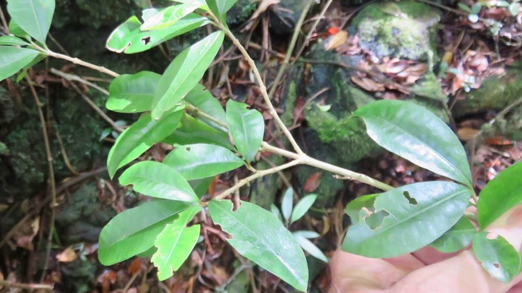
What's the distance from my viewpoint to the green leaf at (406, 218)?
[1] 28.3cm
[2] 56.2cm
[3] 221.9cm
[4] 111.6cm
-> 1
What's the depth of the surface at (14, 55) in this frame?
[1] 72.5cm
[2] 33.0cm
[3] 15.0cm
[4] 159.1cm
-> 2
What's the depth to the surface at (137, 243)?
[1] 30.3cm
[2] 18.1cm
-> 1
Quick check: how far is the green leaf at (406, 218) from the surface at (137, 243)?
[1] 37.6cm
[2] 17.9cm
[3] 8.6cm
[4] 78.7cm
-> 2
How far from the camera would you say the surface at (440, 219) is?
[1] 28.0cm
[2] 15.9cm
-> 1
